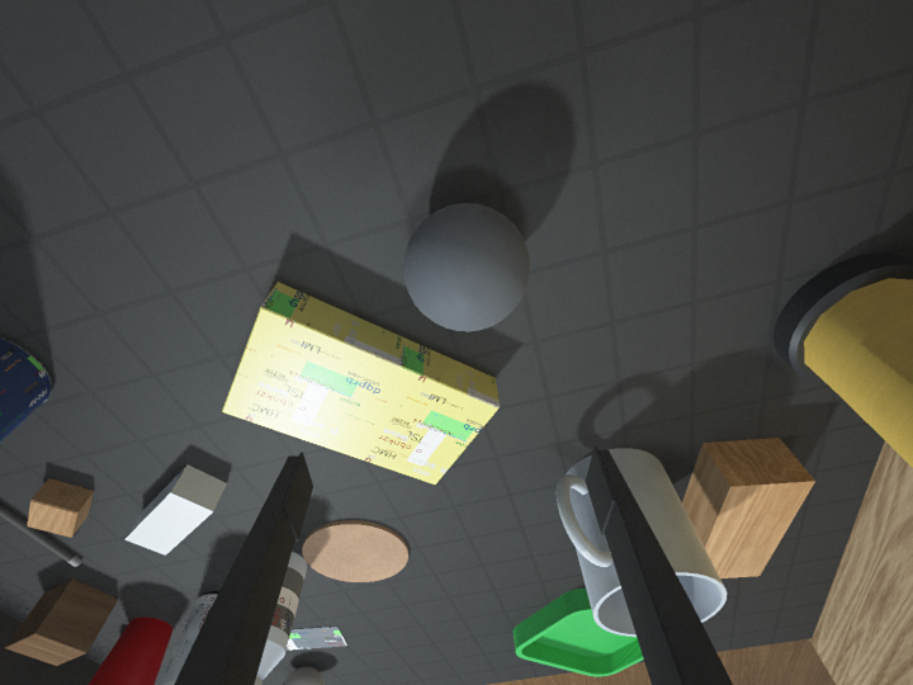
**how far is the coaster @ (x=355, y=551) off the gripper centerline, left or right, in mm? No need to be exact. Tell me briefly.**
94 millimetres left or so.

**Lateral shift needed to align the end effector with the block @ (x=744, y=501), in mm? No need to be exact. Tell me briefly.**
226 millimetres right or so.

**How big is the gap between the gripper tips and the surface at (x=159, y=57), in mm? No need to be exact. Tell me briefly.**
Looks like 233 millimetres.

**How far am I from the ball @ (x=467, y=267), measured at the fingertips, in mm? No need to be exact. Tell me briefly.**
About 105 millimetres from the ball @ (x=467, y=267).

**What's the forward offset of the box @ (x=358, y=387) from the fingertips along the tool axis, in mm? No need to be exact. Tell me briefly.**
Something like 132 millimetres.

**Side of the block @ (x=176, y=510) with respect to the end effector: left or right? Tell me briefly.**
Left, I think.

